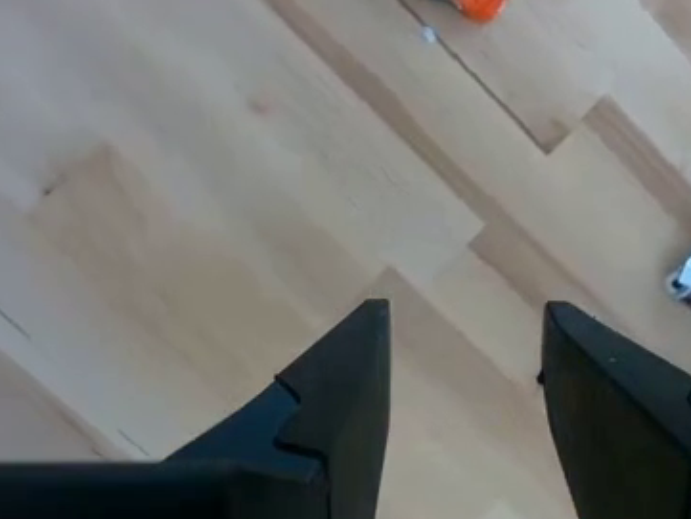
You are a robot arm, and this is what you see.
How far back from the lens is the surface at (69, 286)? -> 26.9 centimetres
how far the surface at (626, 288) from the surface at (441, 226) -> 9.7 centimetres
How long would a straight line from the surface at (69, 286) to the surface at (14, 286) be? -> 2.1 centimetres
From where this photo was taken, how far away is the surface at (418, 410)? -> 28.4 centimetres
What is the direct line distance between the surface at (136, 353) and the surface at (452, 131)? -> 16.5 centimetres
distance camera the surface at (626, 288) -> 28.8 centimetres
